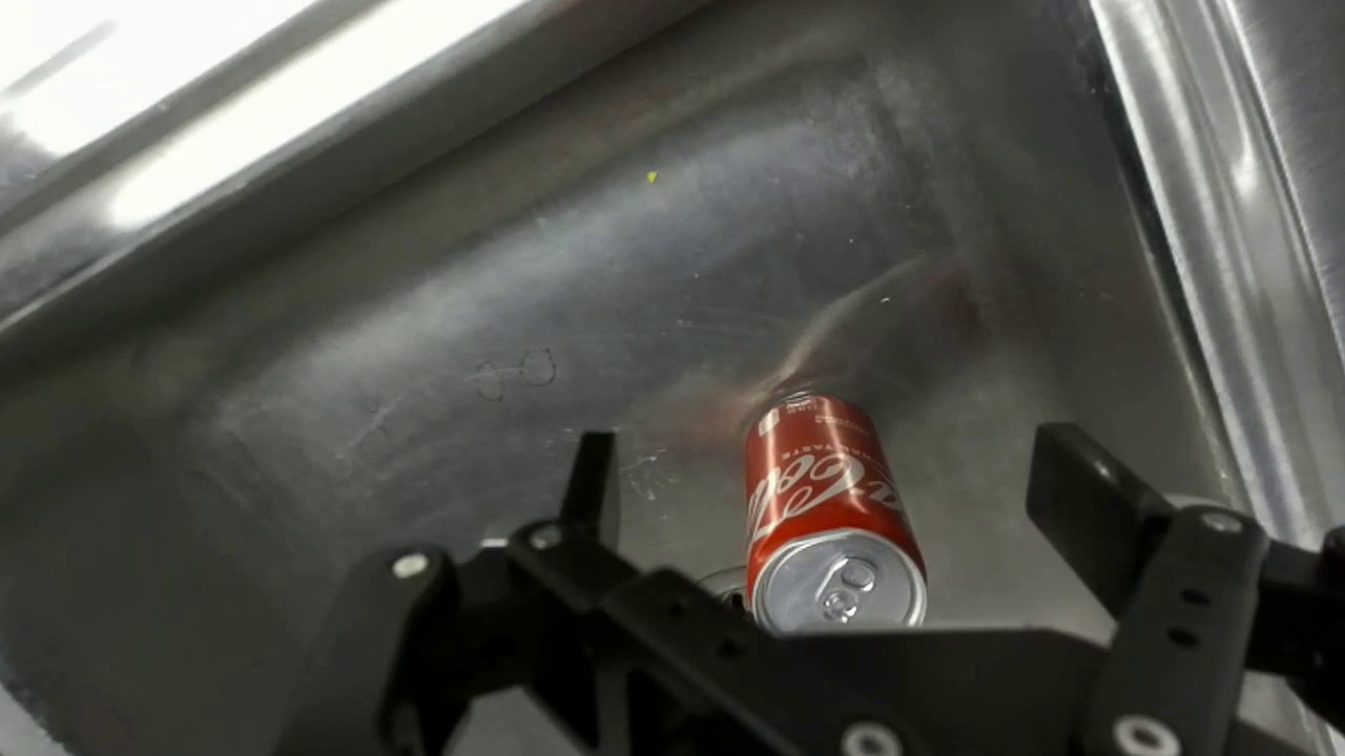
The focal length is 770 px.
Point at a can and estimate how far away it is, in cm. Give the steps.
Location: (833, 552)
Opposite edges: (748, 514), (904, 510)
Size in the image = sqrt((904 - 748)**2 + (514 - 510)**2) = 156 px
Physical size ~ 5.3 cm
Depth = focal length * physical size / size in the image = 770 * 5.3 / 156 = 26.2 cm
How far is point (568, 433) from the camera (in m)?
0.341
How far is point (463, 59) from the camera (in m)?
0.180
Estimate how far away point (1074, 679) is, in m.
0.085
